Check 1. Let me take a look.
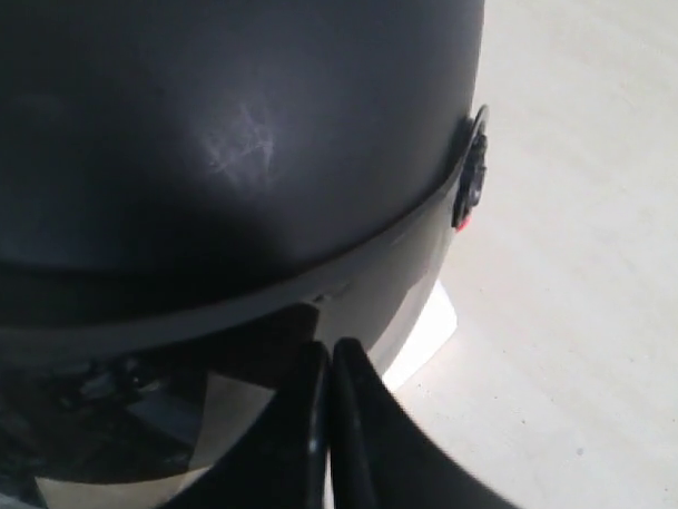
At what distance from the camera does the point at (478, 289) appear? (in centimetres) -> 44 cm
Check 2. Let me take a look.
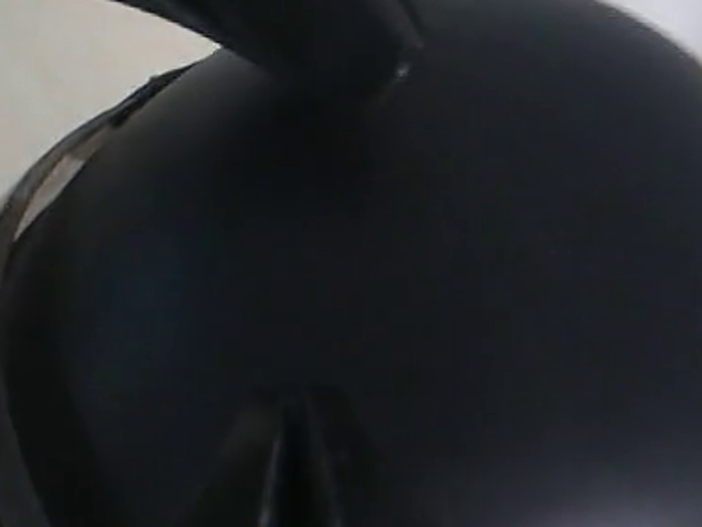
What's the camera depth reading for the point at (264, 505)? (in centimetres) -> 9 cm
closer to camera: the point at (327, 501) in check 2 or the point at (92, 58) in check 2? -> the point at (327, 501) in check 2
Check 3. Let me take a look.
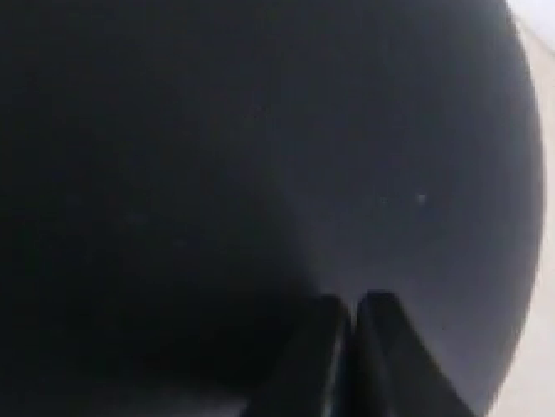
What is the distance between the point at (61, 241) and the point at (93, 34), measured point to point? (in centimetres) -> 3 cm
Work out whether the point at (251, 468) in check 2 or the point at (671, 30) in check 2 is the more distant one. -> the point at (671, 30) in check 2
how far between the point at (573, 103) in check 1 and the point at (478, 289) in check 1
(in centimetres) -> 20 cm
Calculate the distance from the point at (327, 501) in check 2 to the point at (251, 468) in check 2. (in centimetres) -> 1 cm
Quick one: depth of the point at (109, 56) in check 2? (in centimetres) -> 68 cm
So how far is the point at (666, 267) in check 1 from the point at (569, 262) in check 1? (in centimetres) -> 7 cm
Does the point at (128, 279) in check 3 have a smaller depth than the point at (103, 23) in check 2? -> yes
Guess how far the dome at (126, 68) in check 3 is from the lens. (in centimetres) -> 11 cm
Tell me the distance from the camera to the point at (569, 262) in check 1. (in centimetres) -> 43 cm
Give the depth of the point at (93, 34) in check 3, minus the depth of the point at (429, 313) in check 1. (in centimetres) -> -33 cm
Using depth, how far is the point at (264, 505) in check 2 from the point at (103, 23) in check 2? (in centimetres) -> 67 cm
